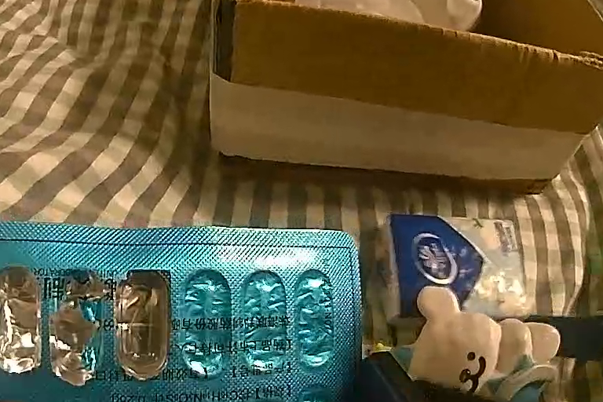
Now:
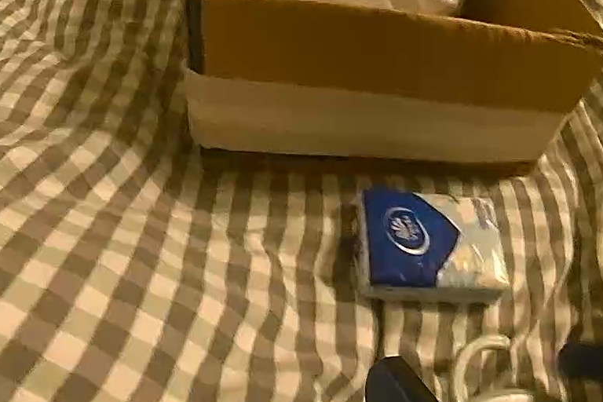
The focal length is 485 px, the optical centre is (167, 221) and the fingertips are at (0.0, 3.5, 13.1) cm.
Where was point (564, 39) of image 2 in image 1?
[590, 62]
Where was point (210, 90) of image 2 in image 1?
[235, 97]
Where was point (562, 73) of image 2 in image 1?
[584, 95]
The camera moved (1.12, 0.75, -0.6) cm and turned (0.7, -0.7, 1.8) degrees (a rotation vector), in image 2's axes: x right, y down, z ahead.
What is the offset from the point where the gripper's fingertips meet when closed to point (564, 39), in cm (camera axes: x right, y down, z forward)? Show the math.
Match in image 1: (590, 62)
Lens distortion: too large to triangulate
Estimated depth ≈ 15.2 cm
Right of the camera ≈ 18.0 cm
Down from the camera ≈ -8.3 cm
Offset = (right, down, depth) - fingertips = (18.0, -8.3, 15.2) - (0.0, 3.5, 13.1) = (18.0, -11.8, 2.1) cm
If I closed now, would that point be between the fingertips? no
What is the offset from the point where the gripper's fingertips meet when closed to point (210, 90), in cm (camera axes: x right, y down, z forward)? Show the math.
Match in image 1: (235, 97)
Lens distortion: small
Without the rotation = (235, 97) rotated by (-0.7, 0.7, -1.8) degrees = (237, 101)
Parallax in x = 237 - 210 = 27 px
Pixels from centre = 237 - 167 = 70 px
Depth = (focal length · move right - pixels from centre · move ahead) / parallax = (485 · 1.12 - 70 · (-0.6)) / 27 = (543.2 - (-42)) / 27 = 585.2 / 27 = 21.7 cm
Right of the camera ≈ 2.0 cm
Down from the camera ≈ -6.0 cm
Offset = (right, down, depth) - fingertips = (2.0, -6.0, 21.7) - (0.0, 3.5, 13.1) = (2.0, -9.5, 8.6) cm
If I closed now, would that point be between the fingertips? no
